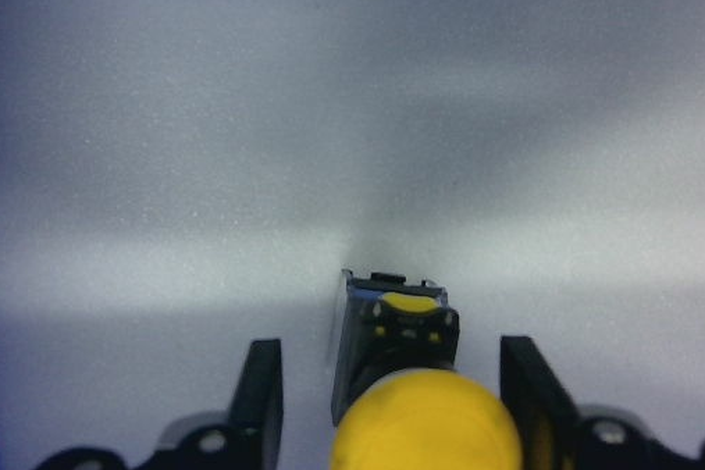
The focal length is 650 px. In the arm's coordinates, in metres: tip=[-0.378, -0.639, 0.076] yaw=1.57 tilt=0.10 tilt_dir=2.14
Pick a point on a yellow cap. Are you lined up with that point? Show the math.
Yellow cap: at (424, 422)
Spot straight below the gripper: (389, 373)
Error right in the image ~ 0.002 m
Error up in the image ~ 0.004 m
Image right, in the arm's axes = (cos(yaw), sin(yaw)) = (cos(1.57), sin(1.57)) = (0.001, 1.000)
Image up, in the arm's axes = (-sin(yaw), cos(yaw)) = (-1.000, 0.001)
Move = error right * image right + error up * image up = 0.002 * (0.001, 1.000) + 0.004 * (-1.000, 0.001) = (-0.004, 0.002) m
Goal = tip + move = (-0.378, -0.639) + (-0.004, 0.002) = (-0.382, -0.637) m
Length of the move = sqrt((-0.004)**2 + 0.002**2) = 0.004 m
Lined up (within 0.02 m)? 0.004 < 0.02, so yes
